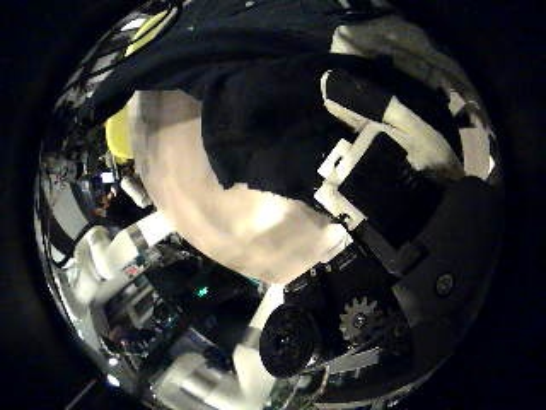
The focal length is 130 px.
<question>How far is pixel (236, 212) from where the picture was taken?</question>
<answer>15.6 cm</answer>
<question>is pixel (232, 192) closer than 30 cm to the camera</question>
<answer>yep</answer>
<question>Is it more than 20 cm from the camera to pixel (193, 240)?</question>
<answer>yep</answer>
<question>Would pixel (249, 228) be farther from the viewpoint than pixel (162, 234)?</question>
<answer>nope</answer>
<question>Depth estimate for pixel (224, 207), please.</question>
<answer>16.2 cm</answer>
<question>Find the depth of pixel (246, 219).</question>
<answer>15.3 cm</answer>
